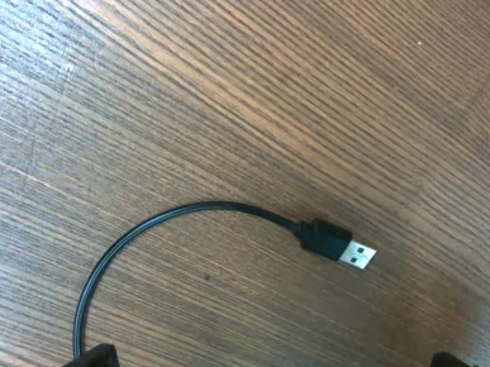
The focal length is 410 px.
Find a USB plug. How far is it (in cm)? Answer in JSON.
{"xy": [324, 238], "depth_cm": 17.1}
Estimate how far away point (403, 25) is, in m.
0.169
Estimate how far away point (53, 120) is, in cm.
14.9
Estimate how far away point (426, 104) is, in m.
0.178
